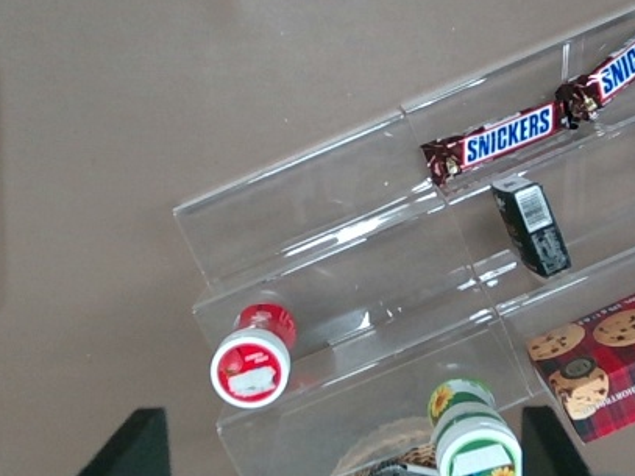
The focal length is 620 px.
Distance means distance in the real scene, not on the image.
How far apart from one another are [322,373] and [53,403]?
0.273m

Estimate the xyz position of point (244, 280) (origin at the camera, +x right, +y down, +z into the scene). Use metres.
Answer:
(-0.068, 0.039, 0.594)

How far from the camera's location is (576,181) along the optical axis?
0.574 m

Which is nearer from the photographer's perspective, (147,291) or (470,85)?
(470,85)

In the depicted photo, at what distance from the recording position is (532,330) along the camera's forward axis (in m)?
0.478

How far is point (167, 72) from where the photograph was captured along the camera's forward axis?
57.5 cm

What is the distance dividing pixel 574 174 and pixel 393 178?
0.177m

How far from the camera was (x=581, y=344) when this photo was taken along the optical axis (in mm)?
413

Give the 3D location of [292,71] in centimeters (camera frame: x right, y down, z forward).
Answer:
(-2.3, -15.4, 56.8)

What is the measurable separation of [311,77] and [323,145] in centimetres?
6.4

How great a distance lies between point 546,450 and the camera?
116 millimetres

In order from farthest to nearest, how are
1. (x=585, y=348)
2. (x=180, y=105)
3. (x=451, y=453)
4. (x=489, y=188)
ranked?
1. (x=180, y=105)
2. (x=489, y=188)
3. (x=585, y=348)
4. (x=451, y=453)

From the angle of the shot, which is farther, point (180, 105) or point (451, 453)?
point (180, 105)

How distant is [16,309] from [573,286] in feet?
1.646

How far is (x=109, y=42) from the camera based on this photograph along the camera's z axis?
22.63 inches

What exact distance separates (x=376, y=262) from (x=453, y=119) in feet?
0.508

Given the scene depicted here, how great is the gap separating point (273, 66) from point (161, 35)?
0.103 m

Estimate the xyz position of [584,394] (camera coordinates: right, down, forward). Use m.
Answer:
(0.164, 0.096, 0.372)

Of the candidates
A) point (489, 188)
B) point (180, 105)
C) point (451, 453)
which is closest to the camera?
point (451, 453)

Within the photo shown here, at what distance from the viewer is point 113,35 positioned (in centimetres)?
57.3

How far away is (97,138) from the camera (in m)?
0.590

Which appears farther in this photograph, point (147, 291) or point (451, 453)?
point (147, 291)

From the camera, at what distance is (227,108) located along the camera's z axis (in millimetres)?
577
